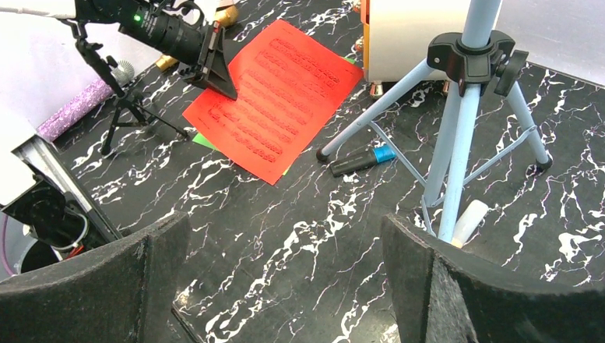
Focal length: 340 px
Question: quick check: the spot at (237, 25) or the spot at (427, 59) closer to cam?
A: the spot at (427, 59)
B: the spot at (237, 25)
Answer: A

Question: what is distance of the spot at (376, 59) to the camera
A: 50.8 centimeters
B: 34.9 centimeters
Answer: A

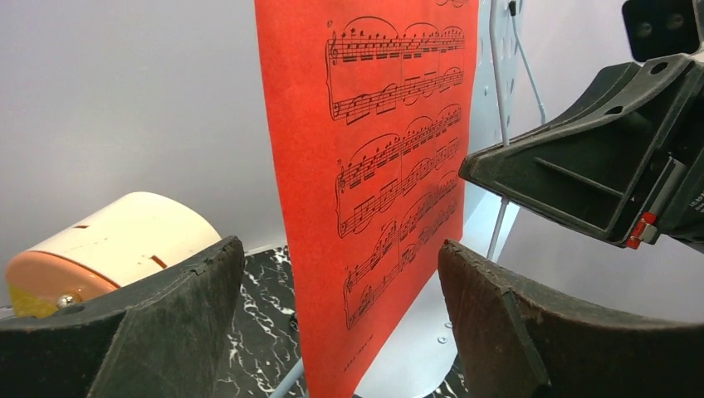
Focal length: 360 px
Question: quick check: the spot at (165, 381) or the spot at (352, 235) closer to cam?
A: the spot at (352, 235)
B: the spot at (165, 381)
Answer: B

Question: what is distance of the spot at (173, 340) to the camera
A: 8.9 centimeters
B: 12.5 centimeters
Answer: A

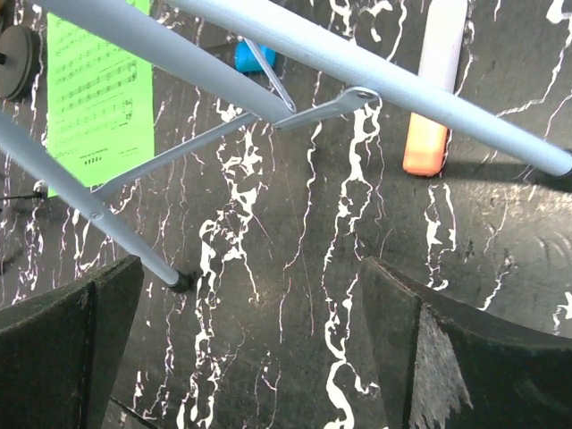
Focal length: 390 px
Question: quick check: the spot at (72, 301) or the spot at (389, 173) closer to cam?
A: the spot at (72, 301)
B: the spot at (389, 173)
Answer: A

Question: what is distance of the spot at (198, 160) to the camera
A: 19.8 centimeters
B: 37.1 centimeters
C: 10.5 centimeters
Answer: B

